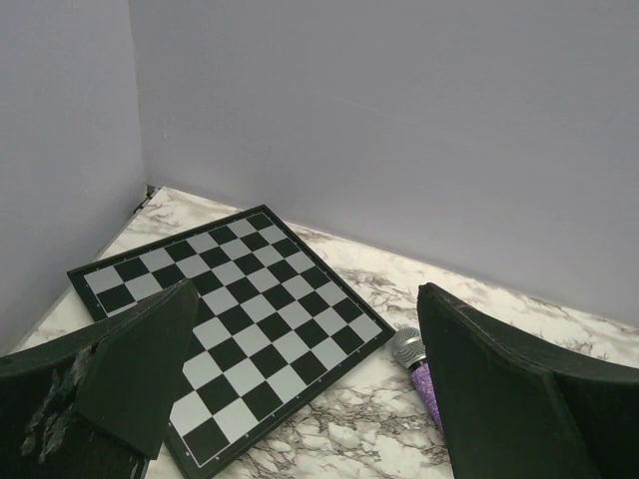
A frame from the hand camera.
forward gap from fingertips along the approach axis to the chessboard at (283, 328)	6.4 inches
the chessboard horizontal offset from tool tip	left 1.8 inches
